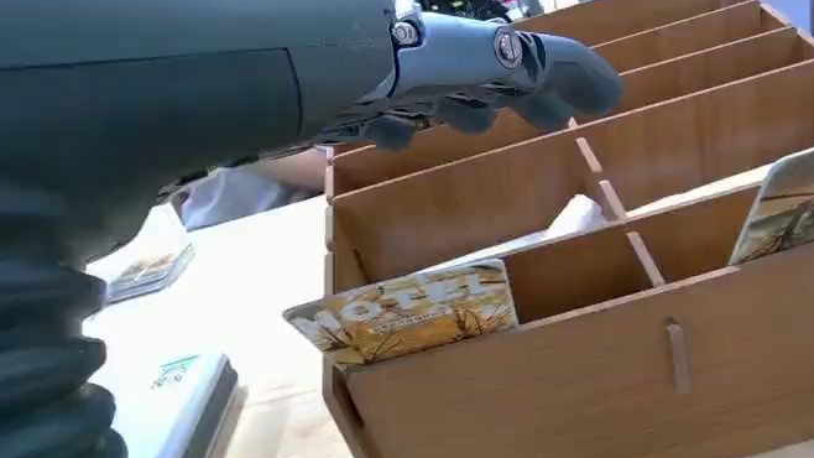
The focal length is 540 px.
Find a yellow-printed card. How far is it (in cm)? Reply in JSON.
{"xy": [402, 315], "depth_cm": 12.2}
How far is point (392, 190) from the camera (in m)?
0.187
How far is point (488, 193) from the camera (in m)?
0.190
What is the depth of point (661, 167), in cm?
18.7
